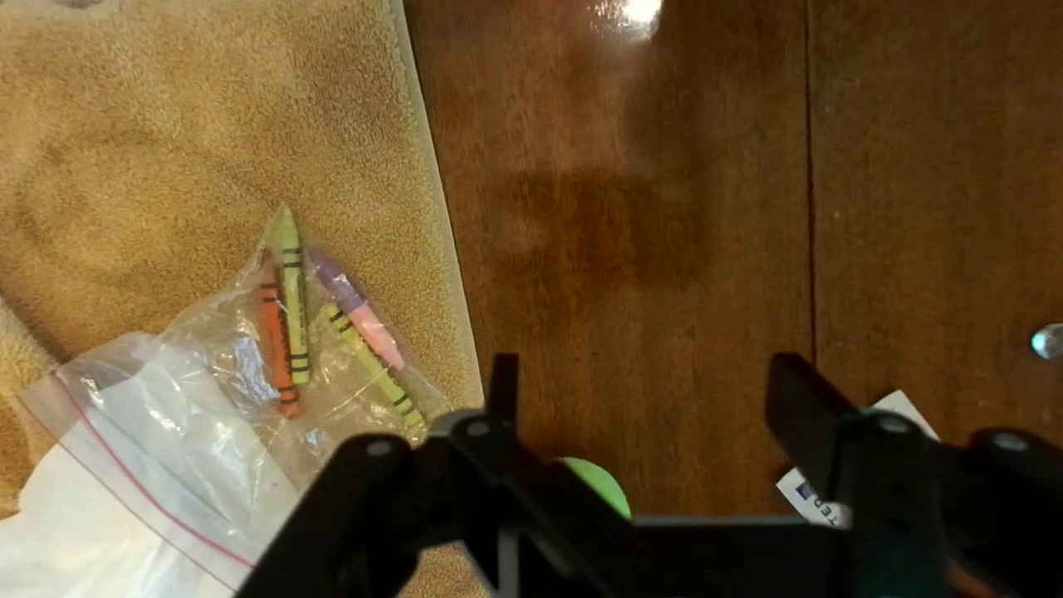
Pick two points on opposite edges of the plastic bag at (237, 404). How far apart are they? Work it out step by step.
True size ≈ 14.7 cm
Edges: (118, 499), (367, 302)
Size in pixels = sqrt((367 - 118)^2 + (499 - 302)^2) = 318 px
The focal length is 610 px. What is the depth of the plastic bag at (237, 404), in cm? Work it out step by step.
Depth = focal length * true size / size in pixels = 610 * 14.7 / 318 = 28.2 cm
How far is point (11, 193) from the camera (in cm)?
29.8
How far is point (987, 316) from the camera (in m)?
0.304
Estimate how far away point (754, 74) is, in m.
0.286
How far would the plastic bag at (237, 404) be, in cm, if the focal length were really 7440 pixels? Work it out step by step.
Depth = focal length * true size / size in pixels = 7440 * 14.7 / 318 = 343.9 cm
